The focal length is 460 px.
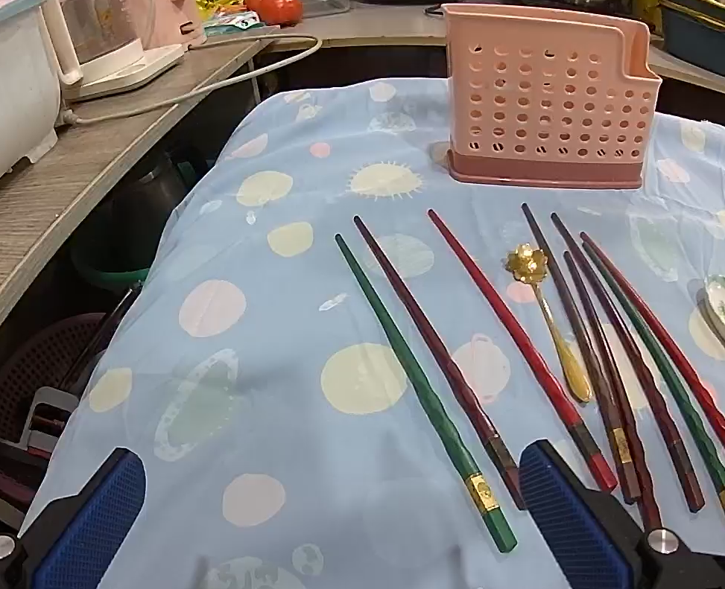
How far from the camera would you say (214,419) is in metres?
0.230

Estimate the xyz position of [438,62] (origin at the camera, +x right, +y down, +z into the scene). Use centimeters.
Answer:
(14.2, -41.7, 74.2)

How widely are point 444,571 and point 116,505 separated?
0.140 meters

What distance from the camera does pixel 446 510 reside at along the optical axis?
0.189 metres

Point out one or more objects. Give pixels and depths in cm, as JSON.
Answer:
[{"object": "counter", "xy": [387, 25], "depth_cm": 72.7}, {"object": "light blue patterned cloth", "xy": [253, 351], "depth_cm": 26.2}, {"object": "gold flower-shaped spoon", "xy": [551, 325], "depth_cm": 26.3}, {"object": "dark purple chopstick", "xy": [443, 360], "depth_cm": 25.0}]

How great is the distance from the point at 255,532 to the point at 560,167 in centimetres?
35.4

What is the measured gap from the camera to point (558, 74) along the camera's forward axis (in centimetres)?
30.1

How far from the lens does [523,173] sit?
0.370 metres

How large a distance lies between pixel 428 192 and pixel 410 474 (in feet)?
0.784

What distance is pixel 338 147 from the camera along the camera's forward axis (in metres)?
0.434

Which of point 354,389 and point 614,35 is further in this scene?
point 614,35

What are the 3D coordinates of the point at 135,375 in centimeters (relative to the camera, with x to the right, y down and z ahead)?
(-13.8, 4.9, 25.3)

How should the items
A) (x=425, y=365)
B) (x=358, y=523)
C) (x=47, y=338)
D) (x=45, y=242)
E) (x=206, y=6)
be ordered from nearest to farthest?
(x=358, y=523) → (x=425, y=365) → (x=45, y=242) → (x=47, y=338) → (x=206, y=6)

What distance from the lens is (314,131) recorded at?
45.6cm

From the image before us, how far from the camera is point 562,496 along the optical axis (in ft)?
0.289

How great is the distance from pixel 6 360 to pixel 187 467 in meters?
0.541

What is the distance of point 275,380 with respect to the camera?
24.8 centimetres

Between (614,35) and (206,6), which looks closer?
(614,35)
